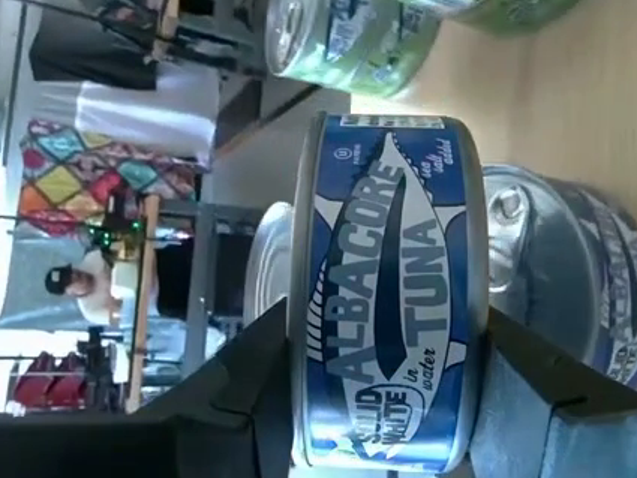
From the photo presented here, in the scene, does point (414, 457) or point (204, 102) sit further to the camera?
point (204, 102)

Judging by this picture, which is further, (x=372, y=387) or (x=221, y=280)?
(x=221, y=280)

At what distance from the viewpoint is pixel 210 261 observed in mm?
2757

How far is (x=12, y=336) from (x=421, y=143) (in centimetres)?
474.4

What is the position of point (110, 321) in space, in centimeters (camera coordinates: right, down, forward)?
(-126.3, 50.0, 297.0)

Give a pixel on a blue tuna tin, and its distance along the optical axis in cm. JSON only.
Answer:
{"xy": [394, 313], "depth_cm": 8.0}

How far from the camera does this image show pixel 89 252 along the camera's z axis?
3.080 m

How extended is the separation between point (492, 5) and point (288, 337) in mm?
143

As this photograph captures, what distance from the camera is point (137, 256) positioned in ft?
9.404

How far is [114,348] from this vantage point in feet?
9.801

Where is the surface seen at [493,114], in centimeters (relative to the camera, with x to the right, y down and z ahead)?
(7.3, -5.1, 19.8)

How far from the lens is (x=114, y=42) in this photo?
4.092m

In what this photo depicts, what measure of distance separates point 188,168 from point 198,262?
233.7 centimetres

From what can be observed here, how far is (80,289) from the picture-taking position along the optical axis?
298.0cm

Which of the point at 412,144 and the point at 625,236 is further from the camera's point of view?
the point at 625,236

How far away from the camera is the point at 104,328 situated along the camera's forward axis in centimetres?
305.9

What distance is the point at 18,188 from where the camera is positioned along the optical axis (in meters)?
4.262

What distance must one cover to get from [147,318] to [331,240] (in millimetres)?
2908
